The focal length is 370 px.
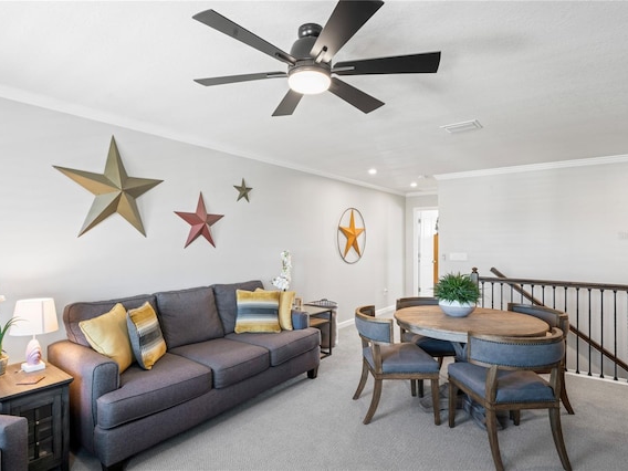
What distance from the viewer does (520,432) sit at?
2.85 m

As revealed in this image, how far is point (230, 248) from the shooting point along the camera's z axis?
4334mm

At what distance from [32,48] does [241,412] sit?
2.95 metres

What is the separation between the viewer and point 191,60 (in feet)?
7.50

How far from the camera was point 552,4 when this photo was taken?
1.78 meters

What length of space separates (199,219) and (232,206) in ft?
1.63

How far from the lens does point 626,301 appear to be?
15.5ft

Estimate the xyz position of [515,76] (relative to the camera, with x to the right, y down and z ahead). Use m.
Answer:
(1.34, -1.06, 2.53)

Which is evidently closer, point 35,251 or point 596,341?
point 35,251

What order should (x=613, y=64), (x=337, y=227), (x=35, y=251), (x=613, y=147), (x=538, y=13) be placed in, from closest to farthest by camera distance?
(x=538, y=13), (x=613, y=64), (x=35, y=251), (x=613, y=147), (x=337, y=227)

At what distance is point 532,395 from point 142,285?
3.26 m

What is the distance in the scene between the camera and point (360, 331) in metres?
3.06

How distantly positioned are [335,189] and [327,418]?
377 cm

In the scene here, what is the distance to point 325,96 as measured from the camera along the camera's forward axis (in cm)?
289

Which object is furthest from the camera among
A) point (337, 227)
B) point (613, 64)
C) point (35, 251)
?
point (337, 227)

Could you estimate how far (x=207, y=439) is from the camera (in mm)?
2704

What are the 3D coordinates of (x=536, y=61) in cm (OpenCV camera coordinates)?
(135, -106, 231)

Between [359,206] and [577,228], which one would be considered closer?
[577,228]

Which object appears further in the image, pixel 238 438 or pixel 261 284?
pixel 261 284

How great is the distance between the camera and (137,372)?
2.64 metres

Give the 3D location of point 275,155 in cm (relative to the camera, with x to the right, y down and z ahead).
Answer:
(-48, -101, 467)

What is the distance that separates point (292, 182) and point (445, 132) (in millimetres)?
2182

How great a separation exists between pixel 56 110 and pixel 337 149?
2.79 metres
